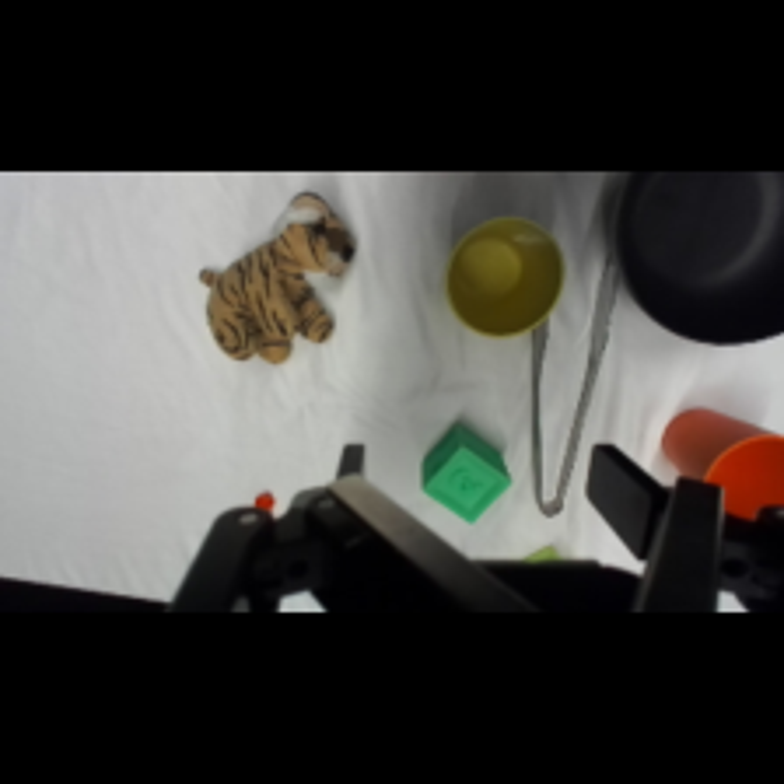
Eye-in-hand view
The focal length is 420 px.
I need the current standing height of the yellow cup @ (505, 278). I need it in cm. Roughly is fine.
4 centimetres

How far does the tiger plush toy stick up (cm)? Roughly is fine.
2 centimetres

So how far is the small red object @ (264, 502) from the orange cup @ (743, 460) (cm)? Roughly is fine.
45 centimetres

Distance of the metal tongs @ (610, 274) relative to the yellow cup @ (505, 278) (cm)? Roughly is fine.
9 centimetres

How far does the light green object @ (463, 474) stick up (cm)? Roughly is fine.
5 centimetres

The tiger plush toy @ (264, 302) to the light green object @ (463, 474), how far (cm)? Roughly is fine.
23 centimetres

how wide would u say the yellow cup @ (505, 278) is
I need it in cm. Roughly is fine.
8 centimetres

